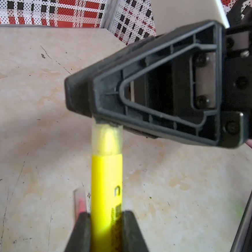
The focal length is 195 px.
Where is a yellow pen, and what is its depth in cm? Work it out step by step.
Position in the image: (106, 181)
Opposite edges: (90, 204), (121, 205)
Span in pixels = √((121 - 90)² + (205 - 204)²) = 31 px
Real span ≈ 1.4 cm
Depth = focal length · real span / span in pixels = 195 · 1.4 / 31 = 8.8 cm
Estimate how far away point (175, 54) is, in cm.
9.7
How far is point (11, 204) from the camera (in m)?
0.256
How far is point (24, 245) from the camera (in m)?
0.230
